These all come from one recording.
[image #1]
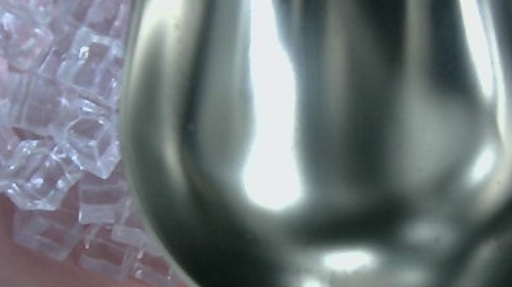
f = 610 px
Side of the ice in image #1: left.
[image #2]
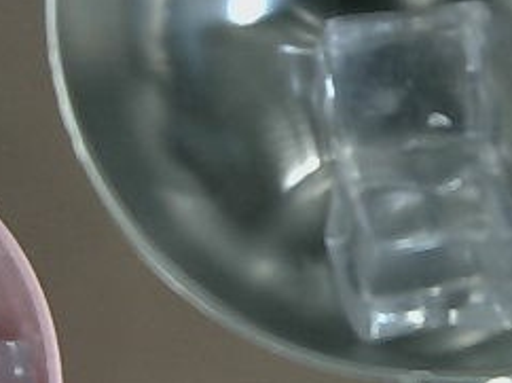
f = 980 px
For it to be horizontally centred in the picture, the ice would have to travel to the left.
